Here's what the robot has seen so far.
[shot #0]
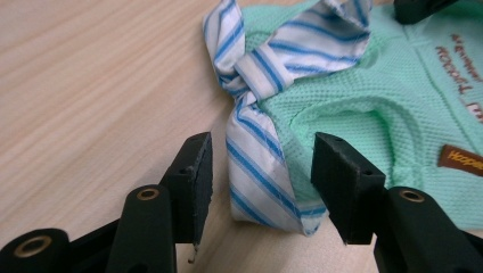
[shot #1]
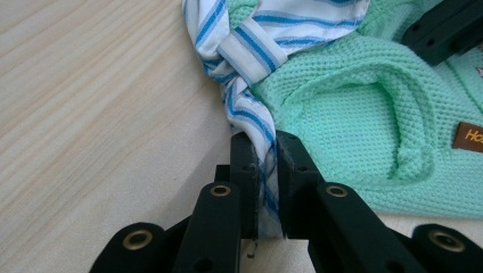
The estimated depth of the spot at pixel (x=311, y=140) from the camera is 10.2 cm.
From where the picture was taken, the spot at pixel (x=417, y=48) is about 12.3 cm away.
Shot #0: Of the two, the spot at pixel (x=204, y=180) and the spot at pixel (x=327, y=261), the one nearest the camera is the spot at pixel (x=204, y=180).
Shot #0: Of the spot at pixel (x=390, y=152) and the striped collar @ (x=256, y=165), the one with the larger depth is the spot at pixel (x=390, y=152).
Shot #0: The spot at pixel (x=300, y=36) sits 13.0 cm from the camera.
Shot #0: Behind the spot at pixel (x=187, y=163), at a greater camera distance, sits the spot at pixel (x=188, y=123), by 6.0 cm.
